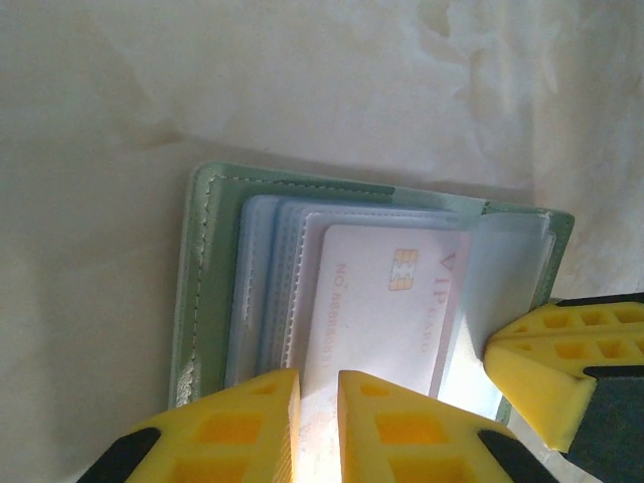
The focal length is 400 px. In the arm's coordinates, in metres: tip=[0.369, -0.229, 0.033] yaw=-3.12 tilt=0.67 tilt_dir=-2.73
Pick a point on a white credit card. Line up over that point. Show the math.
White credit card: pixel (385, 296)
Where the gripper would land: (312, 384)
Error right in the picture ≈ 0.022 m
Error up in the picture ≈ 0.019 m
Picture right, in the arm's axes = (cos(yaw), sin(yaw)) = (cos(-3.12), sin(-3.12)) = (-1.000, -0.022)
Picture up, in the arm's axes = (-sin(yaw), cos(yaw)) = (0.022, -1.000)
Move = error right · picture right + error up · picture up = 0.022 · (-1.000, -0.022) + 0.019 · (0.022, -1.000) = (-0.022, -0.019) m
New position = tip + move = (0.369, -0.229) + (-0.022, -0.019) = (0.347, -0.248) m
Length of the move = √((-0.022)² + (-0.019)²) = 0.029 m
Lined up before moving (within 0.02 m)? 0.029 ≥ 0.02, so no
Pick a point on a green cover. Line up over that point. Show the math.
Green cover: pixel (219, 185)
Where the gripper would land: (312, 384)
Error right in the picture ≈ -0.017 m
Error up in the picture ≈ 0.047 m
Picture right, in the arm's axes = (cos(yaw), sin(yaw)) = (cos(-3.12), sin(-3.12)) = (-1.000, -0.022)
Picture up, in the arm's axes = (-sin(yaw), cos(yaw)) = (0.022, -1.000)
Move = error right · picture right + error up · picture up = -0.017 · (-1.000, -0.022) + 0.047 · (0.022, -1.000) = (0.018, -0.047) m
New position = tip + move = (0.369, -0.229) + (0.018, -0.047) = (0.387, -0.276) m
Length of the move = √(0.018² + (-0.047)²) = 0.050 m
Lined up before moving (within 0.02 m)? 0.050 ≥ 0.02, so no
